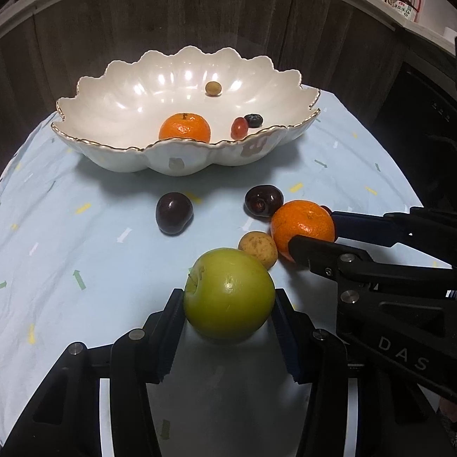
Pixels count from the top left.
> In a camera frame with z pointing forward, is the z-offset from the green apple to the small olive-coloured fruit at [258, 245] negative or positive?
Positive.
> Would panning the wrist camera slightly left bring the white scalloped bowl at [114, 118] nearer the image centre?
Yes.
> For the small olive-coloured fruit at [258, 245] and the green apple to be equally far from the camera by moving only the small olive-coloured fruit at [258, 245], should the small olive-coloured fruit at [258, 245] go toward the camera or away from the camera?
Toward the camera.
